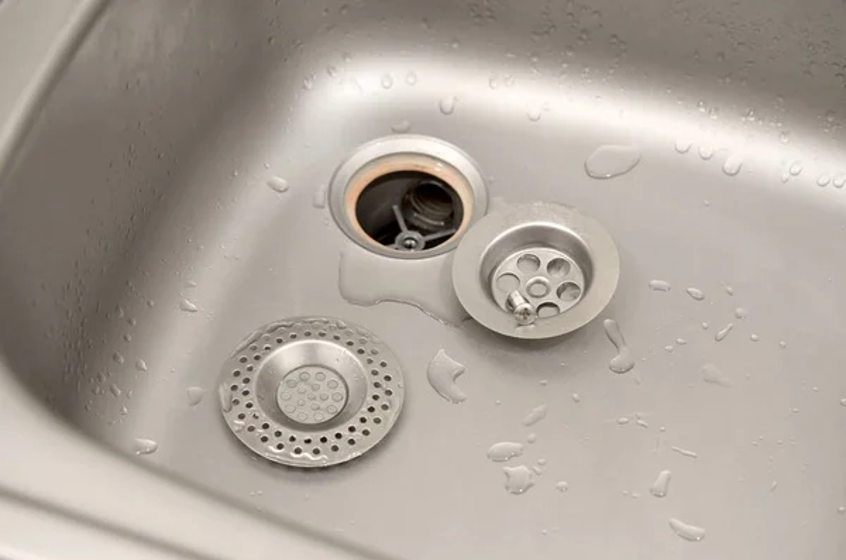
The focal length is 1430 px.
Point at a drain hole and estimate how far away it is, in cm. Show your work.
Position in the image: (409, 210)
Edge pixels: (356, 208), (463, 213)
Size in the image = sqrt((463 - 356)**2 + (213 - 208)**2) = 107 px
Physical size ~ 4.9 cm
Depth = focal length * physical size / size in the image = 1430 * 4.9 / 107 = 65.5 cm
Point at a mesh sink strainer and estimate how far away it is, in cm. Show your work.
Position in the image: (310, 391)
Edge pixels: (220, 395), (402, 388)
Size in the image = sqrt((402 - 220)**2 + (395 - 388)**2) = 182 px
Physical size ~ 7.4 cm
Depth = focal length * physical size / size in the image = 1430 * 7.4 / 182 = 58.1 cm
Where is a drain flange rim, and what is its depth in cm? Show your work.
Position in the image: (437, 169)
Edge pixels: (329, 193), (484, 179)
Size in the image = sqrt((484 - 329)**2 + (193 - 179)**2) = 156 px
Physical size ~ 7.0 cm
Depth = focal length * physical size / size in the image = 1430 * 7.0 / 156 = 64.2 cm
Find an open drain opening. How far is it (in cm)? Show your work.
Position in the image: (408, 196)
Edge pixels: (329, 198), (487, 195)
Size in the image = sqrt((487 - 329)**2 + (198 - 195)**2) = 158 px
Physical size ~ 7.1 cm
Depth = focal length * physical size / size in the image = 1430 * 7.1 / 158 = 64.3 cm
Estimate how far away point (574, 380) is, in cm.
59.4
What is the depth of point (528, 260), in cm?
61.7
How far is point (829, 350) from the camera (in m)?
0.600
